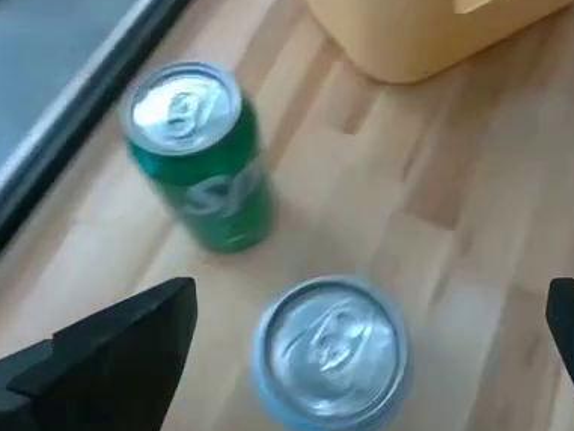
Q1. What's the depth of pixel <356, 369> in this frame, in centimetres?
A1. 17.6

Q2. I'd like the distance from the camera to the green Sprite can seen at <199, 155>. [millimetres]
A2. 225

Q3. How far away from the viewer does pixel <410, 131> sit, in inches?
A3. 14.1

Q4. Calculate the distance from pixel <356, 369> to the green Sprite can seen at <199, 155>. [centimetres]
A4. 11.6

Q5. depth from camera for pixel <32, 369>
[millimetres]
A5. 67

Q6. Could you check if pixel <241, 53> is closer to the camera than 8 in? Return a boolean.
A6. false

